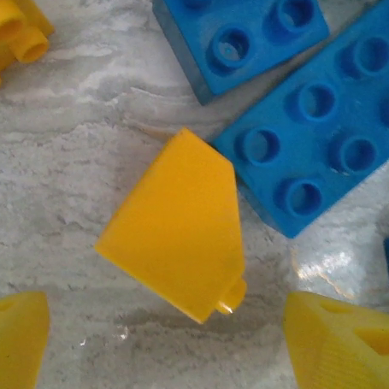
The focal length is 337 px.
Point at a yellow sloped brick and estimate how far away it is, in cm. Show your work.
Pixel: (173, 222)
Edge pixels: (154, 290), (235, 177)
Span in the image = sqrt((235 - 154)^2 + (290 - 177)^2) = 139 px
Real span ≈ 2.9 cm
Depth = focal length * real span / span in the image = 337 * 2.9 / 139 = 7.0 cm
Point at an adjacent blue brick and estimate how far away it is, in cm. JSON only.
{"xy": [336, 141], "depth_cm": 7.9}
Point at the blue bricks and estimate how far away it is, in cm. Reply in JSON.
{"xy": [345, 124], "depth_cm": 7.9}
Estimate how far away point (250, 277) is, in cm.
10.3
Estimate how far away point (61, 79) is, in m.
0.10
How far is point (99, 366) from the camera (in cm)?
10.5
